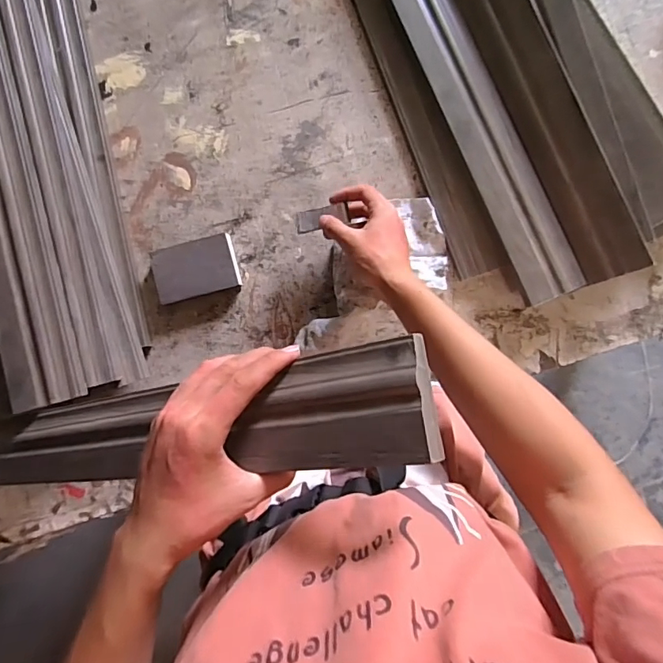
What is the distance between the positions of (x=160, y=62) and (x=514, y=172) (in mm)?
491

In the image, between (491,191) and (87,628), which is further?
(491,191)

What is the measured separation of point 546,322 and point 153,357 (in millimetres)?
508

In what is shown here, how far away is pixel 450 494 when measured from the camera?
1.234ft

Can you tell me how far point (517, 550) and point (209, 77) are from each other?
2.083ft

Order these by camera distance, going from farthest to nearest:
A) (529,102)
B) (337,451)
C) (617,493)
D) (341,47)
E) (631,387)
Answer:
(631,387) > (341,47) > (529,102) > (617,493) > (337,451)

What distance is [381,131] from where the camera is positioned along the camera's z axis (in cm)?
60.0

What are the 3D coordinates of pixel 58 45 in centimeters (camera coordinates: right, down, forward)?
(-36.5, -38.3, 59.5)

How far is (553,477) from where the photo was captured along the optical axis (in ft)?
1.22

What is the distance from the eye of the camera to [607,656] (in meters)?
0.28

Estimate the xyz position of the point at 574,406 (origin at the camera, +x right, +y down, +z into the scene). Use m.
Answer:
(0.709, 0.211, 1.409)

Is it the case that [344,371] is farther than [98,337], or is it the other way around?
[98,337]

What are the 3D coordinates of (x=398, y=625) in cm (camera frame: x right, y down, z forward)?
(3.5, 15.3, 26.7)

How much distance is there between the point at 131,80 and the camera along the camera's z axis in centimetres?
61.2

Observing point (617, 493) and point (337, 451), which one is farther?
point (617, 493)

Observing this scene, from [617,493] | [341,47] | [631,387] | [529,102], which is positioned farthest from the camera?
[631,387]

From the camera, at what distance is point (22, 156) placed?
0.54 metres

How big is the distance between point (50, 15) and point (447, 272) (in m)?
0.63

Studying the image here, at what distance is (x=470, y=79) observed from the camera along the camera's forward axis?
1.827 feet

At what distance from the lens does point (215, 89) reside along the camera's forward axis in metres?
0.61

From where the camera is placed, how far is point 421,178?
60.1cm

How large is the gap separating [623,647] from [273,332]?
44.9 cm

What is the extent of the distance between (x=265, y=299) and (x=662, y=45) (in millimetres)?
624
